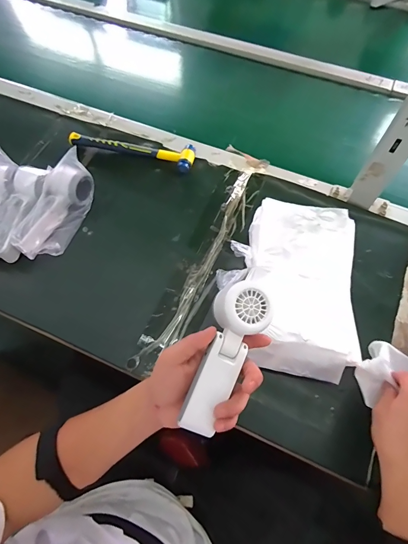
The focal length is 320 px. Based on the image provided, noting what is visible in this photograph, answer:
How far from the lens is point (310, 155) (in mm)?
645

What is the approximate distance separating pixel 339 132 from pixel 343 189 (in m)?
0.163

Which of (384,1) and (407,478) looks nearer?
(407,478)

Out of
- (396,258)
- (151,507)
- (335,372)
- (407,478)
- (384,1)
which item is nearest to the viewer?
(407,478)

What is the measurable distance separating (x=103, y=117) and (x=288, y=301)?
1.777 feet

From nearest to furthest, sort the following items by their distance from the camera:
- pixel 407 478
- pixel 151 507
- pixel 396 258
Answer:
pixel 407 478 < pixel 151 507 < pixel 396 258

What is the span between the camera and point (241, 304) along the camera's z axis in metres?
0.336

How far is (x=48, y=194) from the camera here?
0.520 m

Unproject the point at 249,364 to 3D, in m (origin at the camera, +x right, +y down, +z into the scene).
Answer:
(0.049, 0.100, 0.344)

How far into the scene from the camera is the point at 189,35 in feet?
2.539

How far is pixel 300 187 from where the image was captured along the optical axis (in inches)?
22.32

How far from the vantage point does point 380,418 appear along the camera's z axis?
0.370m

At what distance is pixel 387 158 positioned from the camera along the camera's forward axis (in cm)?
45.5

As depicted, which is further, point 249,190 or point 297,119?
point 297,119

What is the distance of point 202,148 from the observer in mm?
617

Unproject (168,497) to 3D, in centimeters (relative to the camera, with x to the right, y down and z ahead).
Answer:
(-5.4, 34.8, 48.9)

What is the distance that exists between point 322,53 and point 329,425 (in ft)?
5.970

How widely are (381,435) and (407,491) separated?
0.054 m

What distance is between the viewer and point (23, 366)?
0.940 metres

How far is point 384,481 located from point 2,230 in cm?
60.5

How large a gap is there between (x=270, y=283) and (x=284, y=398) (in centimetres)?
15.7

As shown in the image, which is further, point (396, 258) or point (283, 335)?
point (396, 258)

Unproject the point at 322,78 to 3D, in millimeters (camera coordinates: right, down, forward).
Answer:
(272, -447, 731)
